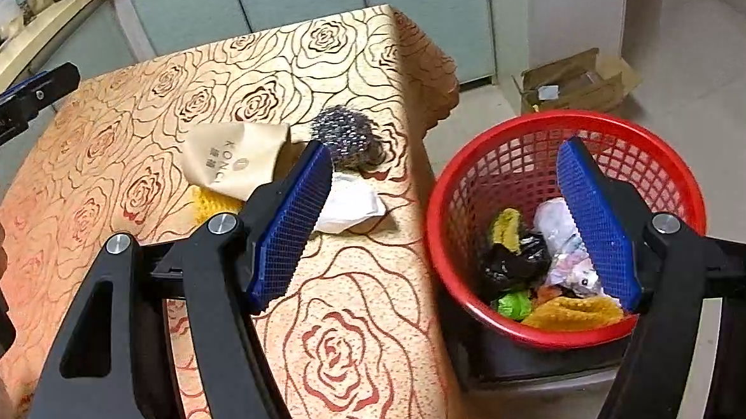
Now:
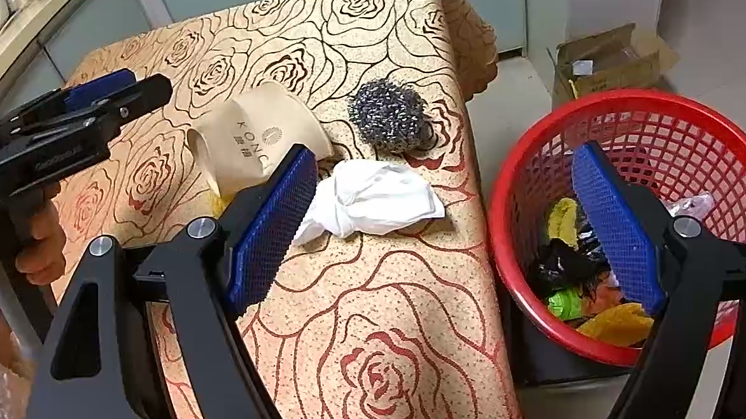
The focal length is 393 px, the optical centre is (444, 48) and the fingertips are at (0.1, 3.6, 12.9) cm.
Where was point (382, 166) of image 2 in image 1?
[335, 176]
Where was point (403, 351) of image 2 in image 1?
[353, 327]
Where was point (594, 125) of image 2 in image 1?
[525, 142]
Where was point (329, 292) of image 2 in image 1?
[294, 281]
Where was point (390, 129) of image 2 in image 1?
[343, 146]
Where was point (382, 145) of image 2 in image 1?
[338, 160]
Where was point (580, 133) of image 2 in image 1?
[513, 149]
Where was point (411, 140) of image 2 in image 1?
[361, 155]
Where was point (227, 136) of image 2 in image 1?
[209, 156]
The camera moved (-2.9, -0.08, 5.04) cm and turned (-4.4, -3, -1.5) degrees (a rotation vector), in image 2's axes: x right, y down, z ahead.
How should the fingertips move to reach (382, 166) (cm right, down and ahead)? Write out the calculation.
In image 1: (335, 176)
Lens distortion: too large to triangulate
Estimated depth ≈ 22.3 cm
Right of the camera ≈ -3.7 cm
Down from the camera ≈ 7.0 cm
From the fingertips = (right, down, depth) - fingertips = (-3.7, 7.0, 22.3) - (0.1, 3.6, 12.9) = (-3.8, 3.4, 9.4) cm
Would closing now pinch that exact spot? no
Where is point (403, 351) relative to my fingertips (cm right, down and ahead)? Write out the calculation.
In image 1: (353, 327)
Lens distortion: large, but it mostly cancels out here
Without the rotation = (353, 327) rotated by (4.4, 3, 1.5) degrees = (372, 279)
Shift in y = 279 - 351 = -72 px
Pixels from centre = 279 - 48 = 231 px
Depth = (focal length × move down - pixels from centre × move ahead) / shift = (393 × (-0.08) - 231 × 5.04) / (-72) = (-31.44 - 1164.24) / (-72) = -1195.68 / (-72) = 16.6 cm
Right of the camera ≈ -2.2 cm
Down from the camera ≈ 16.5 cm
From the fingertips = (right, down, depth) - fingertips = (-2.2, 16.5, 16.6) - (0.1, 3.6, 12.9) = (-2.3, 12.9, 3.7) cm
Would closing now pinch that exact spot? no
